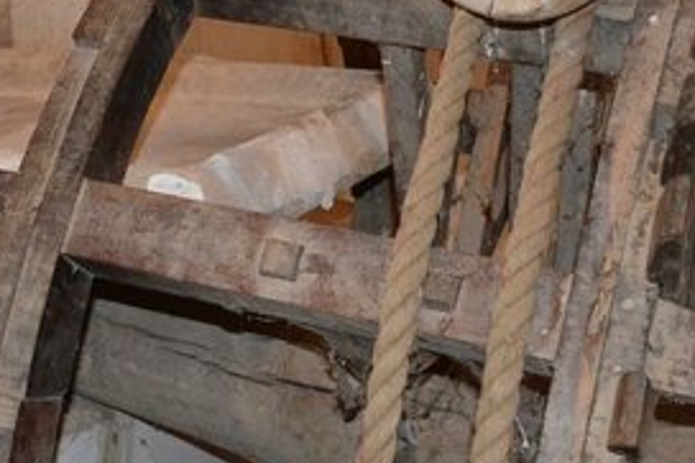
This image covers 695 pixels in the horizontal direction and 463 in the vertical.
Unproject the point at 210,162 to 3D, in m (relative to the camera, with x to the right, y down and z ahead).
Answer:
(-0.23, -0.12, 2.13)

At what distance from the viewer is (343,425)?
2074 mm

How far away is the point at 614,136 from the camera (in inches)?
56.2

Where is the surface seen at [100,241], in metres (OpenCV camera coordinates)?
(-0.31, 0.01, 1.59)

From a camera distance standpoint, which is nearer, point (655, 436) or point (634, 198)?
point (634, 198)

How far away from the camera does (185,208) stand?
1583 mm

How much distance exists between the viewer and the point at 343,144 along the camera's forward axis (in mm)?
2551

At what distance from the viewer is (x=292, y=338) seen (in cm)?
217

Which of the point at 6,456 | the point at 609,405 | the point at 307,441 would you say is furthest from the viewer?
the point at 307,441

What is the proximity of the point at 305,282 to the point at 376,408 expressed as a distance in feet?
0.64

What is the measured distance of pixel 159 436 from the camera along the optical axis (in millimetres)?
2799

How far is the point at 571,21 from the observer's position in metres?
1.54

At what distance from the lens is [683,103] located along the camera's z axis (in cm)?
144

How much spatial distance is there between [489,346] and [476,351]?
97 mm

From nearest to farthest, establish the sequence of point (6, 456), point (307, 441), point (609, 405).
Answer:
point (609, 405) → point (6, 456) → point (307, 441)

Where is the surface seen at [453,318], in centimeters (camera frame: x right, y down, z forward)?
(12, 10, 142)

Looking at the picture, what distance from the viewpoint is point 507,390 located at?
4.33 ft

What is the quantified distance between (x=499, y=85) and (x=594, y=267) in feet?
4.28

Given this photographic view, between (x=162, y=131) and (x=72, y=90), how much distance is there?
773 millimetres

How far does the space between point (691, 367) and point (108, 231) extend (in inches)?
28.5

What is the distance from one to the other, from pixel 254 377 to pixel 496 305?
2.70ft

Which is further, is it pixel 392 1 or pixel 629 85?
pixel 392 1
